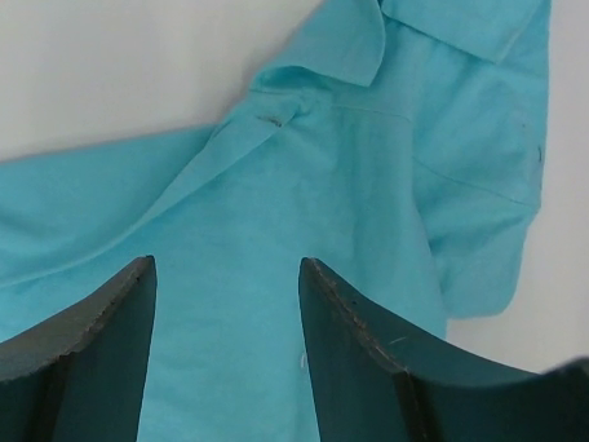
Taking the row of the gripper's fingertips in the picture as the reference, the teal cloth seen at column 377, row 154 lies above it.
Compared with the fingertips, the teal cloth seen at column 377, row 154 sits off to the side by 0.084 m right.
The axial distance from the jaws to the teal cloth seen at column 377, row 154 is 0.123 m.
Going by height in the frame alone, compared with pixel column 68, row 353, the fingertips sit higher.
